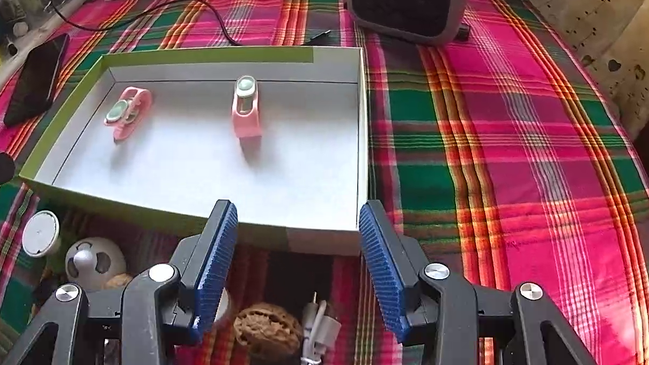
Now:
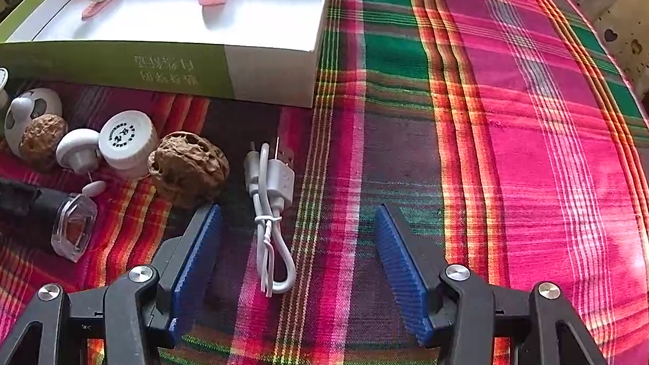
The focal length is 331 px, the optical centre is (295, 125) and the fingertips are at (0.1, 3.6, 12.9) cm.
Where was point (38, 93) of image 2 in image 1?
[98, 245]
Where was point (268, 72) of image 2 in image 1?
[324, 242]
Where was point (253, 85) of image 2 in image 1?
[308, 246]
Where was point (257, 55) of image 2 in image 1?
[316, 234]
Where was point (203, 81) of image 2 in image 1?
[260, 241]
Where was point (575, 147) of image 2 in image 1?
[579, 246]
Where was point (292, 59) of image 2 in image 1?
[346, 236]
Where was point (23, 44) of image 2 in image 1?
[67, 192]
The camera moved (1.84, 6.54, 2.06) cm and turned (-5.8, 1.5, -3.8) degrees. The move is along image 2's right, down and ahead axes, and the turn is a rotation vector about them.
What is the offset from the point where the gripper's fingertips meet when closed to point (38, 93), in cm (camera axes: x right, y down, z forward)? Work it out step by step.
In image 1: (98, 245)
Lens distortion: too large to triangulate
Estimated depth ≈ 14.4 cm
Right of the camera ≈ -14.4 cm
Down from the camera ≈ -1.8 cm
Offset = (right, down, depth) - fingertips = (-14.4, -1.8, 14.4) - (0.1, 3.6, 12.9) = (-14.5, -5.4, 1.5) cm
Would the fingertips close on that exact spot? no
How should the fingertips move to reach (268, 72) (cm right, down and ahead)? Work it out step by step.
In image 1: (324, 242)
Lens distortion: small
Without the rotation = (324, 242) rotated by (5.8, -1.5, 3.8) degrees = (308, 207)
Disparity in y = 207 - 72 = 135 px
Pixels from centre = 207 - 125 = 82 px
Depth = (focal length · move down - pixels from centre · move ahead) / disparity = (331 · 6.54 - 82 · 2.06) / 135 = (2164.74 - 168.92) / 135 = 1995.82 / 135 = 14.8 cm
Right of the camera = (x - centre x) · depth / focal length = (268 - 295) · 14.8 / 331 = -1.2 cm
Down from the camera = (y - centre y) · depth / focal length = (72 - 125) · 14.8 / 331 = -2.4 cm
Offset = (right, down, depth) - fingertips = (-1.2, -2.4, 14.8) - (0.1, 3.6, 12.9) = (-1.3, -6.0, 1.9) cm
Would the fingertips close on that exact spot? no
